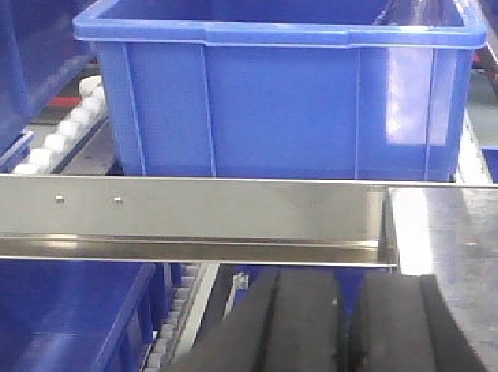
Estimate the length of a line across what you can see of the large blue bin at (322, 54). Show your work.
Real size ≈ 32.3 cm
Opposite edges: (98, 50), (472, 58)
Size in the image = √((472 − 98)² + (58 − 50)²) = 374 px
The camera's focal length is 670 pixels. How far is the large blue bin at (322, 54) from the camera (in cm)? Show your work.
Distance from the camera = focal length × real size ÷ size in the image = 670 × 32.3 ÷ 374 = 57.9 cm
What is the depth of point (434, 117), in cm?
61.8
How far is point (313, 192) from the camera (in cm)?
63.6
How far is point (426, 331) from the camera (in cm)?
9.8
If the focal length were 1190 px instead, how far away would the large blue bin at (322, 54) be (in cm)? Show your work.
Distance from the camera = focal length × real size ÷ size in the image = 1190 × 32.3 ÷ 374 = 102.8 cm
